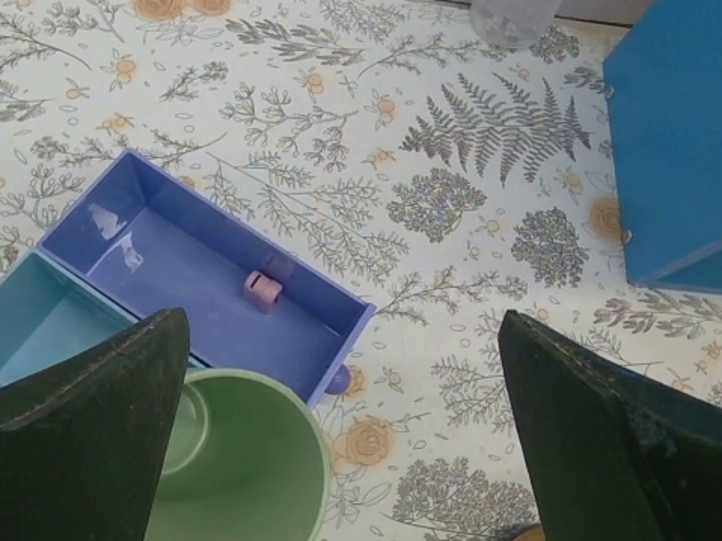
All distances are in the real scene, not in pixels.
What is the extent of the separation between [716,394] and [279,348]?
0.309 meters

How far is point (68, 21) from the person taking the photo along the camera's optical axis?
0.428 metres

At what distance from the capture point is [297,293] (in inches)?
14.41

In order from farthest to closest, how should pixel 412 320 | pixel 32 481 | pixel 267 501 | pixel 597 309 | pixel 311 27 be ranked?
1. pixel 311 27
2. pixel 597 309
3. pixel 412 320
4. pixel 267 501
5. pixel 32 481

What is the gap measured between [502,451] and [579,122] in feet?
0.876

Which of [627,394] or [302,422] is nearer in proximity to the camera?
[627,394]

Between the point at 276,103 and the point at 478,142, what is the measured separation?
0.156m

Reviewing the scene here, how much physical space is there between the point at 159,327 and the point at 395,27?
0.412 meters

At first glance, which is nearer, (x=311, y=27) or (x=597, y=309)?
(x=597, y=309)

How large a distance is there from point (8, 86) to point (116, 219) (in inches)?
5.62

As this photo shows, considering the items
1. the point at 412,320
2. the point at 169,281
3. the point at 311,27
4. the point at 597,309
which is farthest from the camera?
the point at 311,27

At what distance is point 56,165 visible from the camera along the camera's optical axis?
39.2 centimetres

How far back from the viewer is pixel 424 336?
398mm

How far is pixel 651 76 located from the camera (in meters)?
0.429

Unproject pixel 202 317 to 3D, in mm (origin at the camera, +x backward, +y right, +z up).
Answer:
(-371, -100, -29)

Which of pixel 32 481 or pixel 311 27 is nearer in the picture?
pixel 32 481

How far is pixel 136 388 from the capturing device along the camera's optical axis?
0.114 meters

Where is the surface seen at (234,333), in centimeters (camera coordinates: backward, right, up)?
(-37.1, -8.0, -4.0)

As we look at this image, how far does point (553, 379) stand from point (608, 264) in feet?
1.174

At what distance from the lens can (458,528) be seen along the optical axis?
364 mm

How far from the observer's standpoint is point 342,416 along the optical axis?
14.71 inches

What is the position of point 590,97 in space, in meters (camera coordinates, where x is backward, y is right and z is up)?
(-0.487, 0.190, 0.143)

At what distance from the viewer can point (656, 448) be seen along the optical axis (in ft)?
0.253
